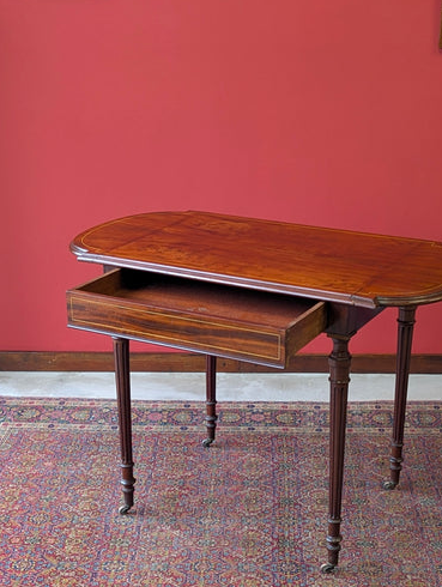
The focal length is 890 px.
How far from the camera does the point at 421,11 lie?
3.27 metres

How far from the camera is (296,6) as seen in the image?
330cm

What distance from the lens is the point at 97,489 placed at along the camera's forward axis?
278 cm

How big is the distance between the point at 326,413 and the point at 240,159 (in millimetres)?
1034

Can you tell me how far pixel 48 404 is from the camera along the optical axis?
11.0 ft

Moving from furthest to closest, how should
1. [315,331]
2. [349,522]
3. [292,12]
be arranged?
[292,12], [349,522], [315,331]

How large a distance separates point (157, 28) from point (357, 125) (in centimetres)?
83

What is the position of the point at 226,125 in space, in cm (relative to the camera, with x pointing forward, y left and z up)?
(344, -2, 64)

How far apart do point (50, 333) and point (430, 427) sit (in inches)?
62.6

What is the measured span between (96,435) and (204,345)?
1.09 meters

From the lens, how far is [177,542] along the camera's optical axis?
2499mm

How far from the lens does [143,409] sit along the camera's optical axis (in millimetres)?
3329

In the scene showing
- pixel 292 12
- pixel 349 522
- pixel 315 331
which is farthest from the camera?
pixel 292 12

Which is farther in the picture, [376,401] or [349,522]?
[376,401]

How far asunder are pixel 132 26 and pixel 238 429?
154 centimetres

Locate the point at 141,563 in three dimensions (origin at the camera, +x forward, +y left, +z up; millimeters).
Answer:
(2401, 216, -737)

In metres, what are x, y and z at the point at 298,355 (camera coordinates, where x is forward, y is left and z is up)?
(3.64, -0.32, -0.25)

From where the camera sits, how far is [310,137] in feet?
11.2

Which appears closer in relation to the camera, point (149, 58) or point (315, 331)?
point (315, 331)

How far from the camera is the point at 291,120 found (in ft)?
11.2

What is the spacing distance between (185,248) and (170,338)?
1.16 feet

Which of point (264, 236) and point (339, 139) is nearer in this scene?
point (264, 236)

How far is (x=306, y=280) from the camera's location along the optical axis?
2194 mm
